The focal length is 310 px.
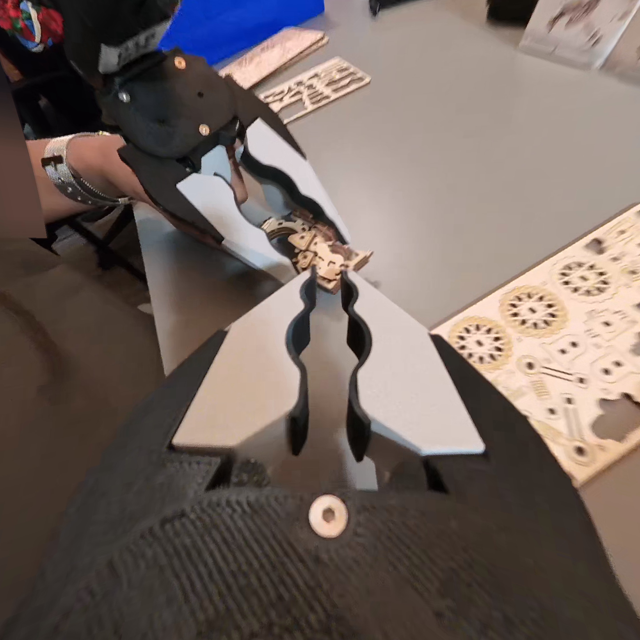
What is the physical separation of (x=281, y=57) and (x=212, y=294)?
0.380m

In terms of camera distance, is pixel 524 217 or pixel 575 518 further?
pixel 524 217

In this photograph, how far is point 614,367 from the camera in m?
0.151

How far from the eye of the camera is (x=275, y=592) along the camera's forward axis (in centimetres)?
4.5

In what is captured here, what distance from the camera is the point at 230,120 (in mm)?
191

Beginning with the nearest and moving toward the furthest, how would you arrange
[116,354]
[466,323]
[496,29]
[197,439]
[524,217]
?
1. [197,439]
2. [466,323]
3. [524,217]
4. [116,354]
5. [496,29]

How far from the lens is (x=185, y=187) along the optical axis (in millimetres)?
183

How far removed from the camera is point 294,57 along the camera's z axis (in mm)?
404

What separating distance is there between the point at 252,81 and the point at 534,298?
16.91 inches

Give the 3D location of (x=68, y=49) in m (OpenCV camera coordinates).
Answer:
(-0.132, -0.143, 0.161)

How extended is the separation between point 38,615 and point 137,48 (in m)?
0.216

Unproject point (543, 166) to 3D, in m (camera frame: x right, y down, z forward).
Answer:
(0.168, -0.116, 0.222)

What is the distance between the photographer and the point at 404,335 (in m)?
0.093

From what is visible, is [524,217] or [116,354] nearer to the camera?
[524,217]

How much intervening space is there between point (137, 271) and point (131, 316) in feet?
3.260

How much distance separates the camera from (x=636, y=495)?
13.1 cm

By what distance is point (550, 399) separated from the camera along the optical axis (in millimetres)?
153

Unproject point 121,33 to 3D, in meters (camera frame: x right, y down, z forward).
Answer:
(-0.085, -0.124, 0.130)

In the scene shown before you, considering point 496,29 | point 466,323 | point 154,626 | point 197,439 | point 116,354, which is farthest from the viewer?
point 496,29

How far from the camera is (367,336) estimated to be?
95mm

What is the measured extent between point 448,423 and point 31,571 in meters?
0.218

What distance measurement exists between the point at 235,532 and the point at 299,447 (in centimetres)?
3.2

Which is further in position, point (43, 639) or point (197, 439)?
point (197, 439)
